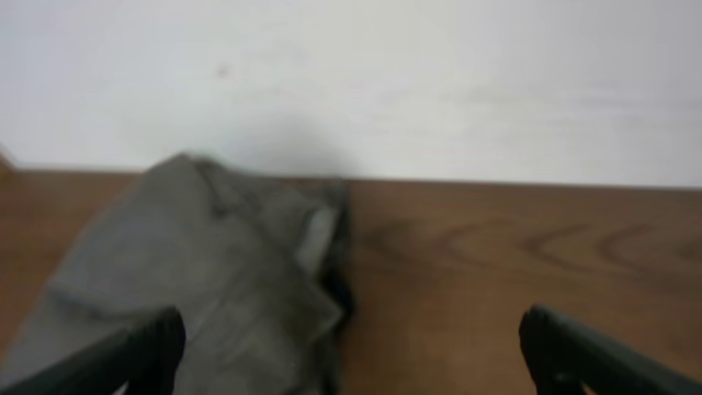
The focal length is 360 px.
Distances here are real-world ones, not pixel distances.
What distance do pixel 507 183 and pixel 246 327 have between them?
1.296ft

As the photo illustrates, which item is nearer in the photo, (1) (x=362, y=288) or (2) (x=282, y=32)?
(2) (x=282, y=32)

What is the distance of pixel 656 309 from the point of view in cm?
39.7

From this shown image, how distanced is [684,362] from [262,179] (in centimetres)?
48.0

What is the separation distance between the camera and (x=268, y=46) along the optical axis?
361 mm

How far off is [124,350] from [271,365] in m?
0.232

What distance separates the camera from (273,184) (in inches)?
15.15

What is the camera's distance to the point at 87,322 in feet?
1.016

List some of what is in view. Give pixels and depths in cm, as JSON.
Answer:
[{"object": "grey cloth", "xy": [188, 275], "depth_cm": 34.1}]

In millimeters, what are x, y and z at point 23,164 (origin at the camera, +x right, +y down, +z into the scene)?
(-483, -50, 516)

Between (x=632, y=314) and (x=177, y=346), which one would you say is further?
(x=632, y=314)

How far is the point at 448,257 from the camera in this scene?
1.428 feet

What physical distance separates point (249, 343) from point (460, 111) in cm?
32.9

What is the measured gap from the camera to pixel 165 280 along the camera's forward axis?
0.338m

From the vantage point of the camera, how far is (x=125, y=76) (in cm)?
39.6

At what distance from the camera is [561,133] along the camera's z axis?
43.3 cm

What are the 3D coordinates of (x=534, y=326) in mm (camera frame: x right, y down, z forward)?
(46, 32, 90)

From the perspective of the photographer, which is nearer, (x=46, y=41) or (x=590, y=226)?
(x=46, y=41)
